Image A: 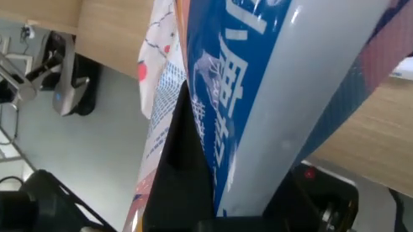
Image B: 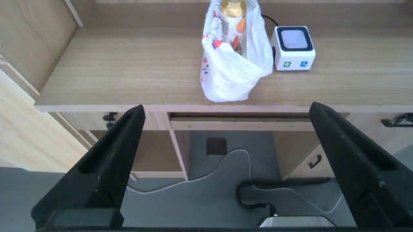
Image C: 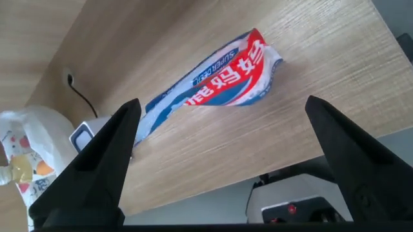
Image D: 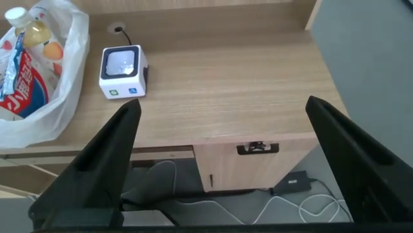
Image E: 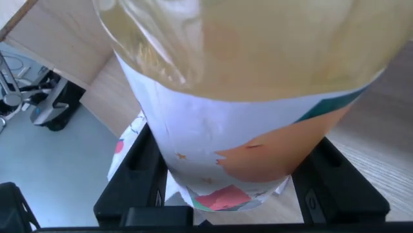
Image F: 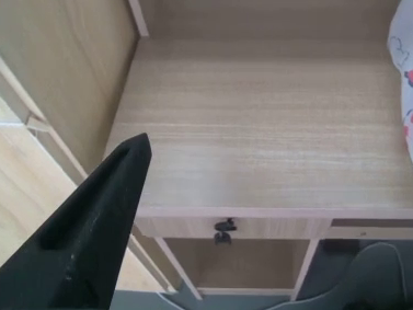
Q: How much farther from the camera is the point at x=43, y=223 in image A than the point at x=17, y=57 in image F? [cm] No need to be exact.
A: 14 centimetres.
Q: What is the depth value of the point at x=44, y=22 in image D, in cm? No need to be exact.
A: About 45 centimetres.
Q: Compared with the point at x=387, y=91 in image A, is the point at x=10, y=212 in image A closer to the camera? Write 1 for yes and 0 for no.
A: 0
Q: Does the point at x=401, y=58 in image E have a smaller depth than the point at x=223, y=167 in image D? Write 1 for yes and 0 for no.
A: 1
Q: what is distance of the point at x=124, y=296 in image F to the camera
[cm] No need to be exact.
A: About 98 centimetres.
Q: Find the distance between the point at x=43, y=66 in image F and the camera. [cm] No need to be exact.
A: About 37 centimetres.
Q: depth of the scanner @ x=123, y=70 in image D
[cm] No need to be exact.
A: About 42 centimetres.
